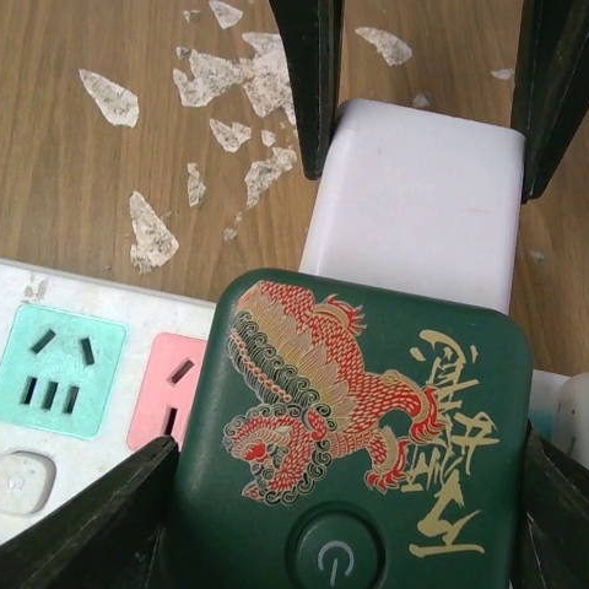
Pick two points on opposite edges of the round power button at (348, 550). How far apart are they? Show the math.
Real size ≈ 1.2 cm
Endpoints: (296, 550), (378, 550)
Size in the image = 378 - 296 = 82 px
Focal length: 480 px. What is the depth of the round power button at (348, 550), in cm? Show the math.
Depth = focal length · real size / size in the image = 480 · 1.2 / 82 = 7.0 cm
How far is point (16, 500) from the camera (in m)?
0.129
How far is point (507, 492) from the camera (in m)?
0.076
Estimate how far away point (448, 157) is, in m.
0.115
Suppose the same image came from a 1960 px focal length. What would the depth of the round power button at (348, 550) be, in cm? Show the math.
Depth = focal length · real size / size in the image = 1960 · 1.2 / 82 = 28.7 cm
